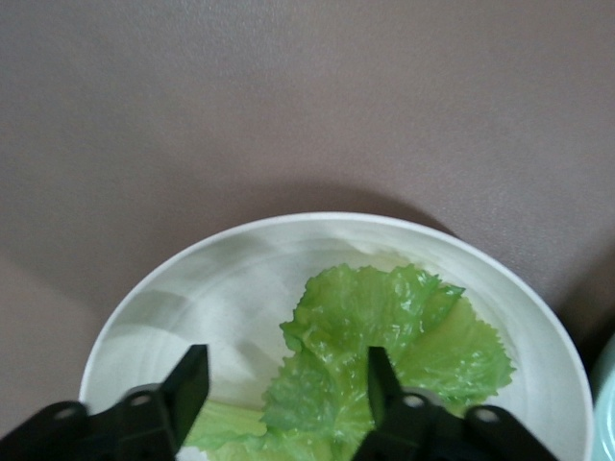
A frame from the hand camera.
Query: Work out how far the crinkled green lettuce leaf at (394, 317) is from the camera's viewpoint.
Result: ~148 mm
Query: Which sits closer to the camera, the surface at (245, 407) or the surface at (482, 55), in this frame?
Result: The surface at (482, 55)
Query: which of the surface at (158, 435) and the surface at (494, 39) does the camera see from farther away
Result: The surface at (494, 39)
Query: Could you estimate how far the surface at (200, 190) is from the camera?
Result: ~163 mm
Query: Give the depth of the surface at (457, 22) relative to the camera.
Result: ~142 mm
